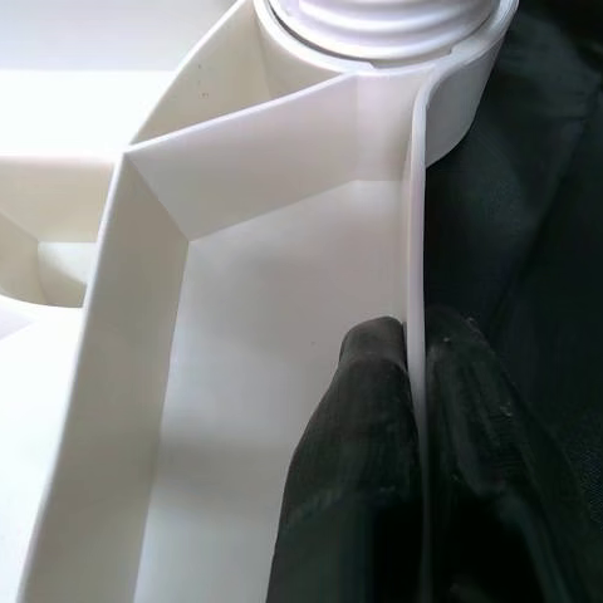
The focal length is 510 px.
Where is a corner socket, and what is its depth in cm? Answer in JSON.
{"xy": [385, 30], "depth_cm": 12.0}
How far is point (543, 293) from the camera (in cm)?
13.3
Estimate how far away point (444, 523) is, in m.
0.061
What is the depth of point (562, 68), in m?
0.166
